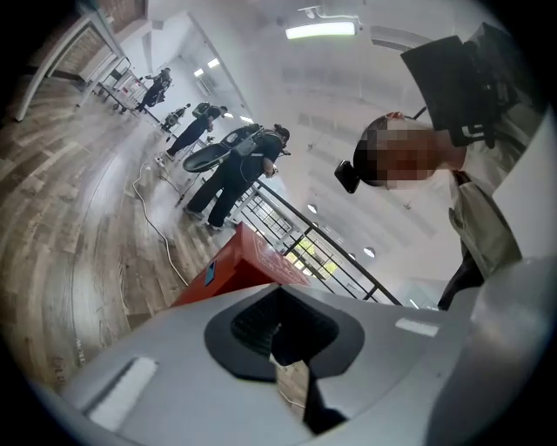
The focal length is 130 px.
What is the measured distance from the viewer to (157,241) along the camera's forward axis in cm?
66.1

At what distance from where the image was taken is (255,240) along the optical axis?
335mm

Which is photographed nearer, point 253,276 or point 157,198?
point 253,276

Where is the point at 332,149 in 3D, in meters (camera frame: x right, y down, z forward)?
(1.614, -2.211, 3.566)

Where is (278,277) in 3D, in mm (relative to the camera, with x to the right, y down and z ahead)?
(-2, 119, 266)

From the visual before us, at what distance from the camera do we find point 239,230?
0.329 m

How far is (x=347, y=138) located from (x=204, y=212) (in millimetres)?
3827

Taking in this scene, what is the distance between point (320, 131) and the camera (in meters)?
3.389

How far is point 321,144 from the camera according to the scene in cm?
367.8

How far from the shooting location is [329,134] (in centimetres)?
328.7

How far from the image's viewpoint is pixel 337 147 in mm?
3407

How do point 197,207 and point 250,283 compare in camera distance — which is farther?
point 197,207

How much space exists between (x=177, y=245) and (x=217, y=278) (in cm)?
82.0

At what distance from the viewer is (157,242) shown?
64.7 centimetres

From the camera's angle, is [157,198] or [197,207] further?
[197,207]

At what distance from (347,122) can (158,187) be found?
396.1 centimetres

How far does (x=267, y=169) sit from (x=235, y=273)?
1273mm
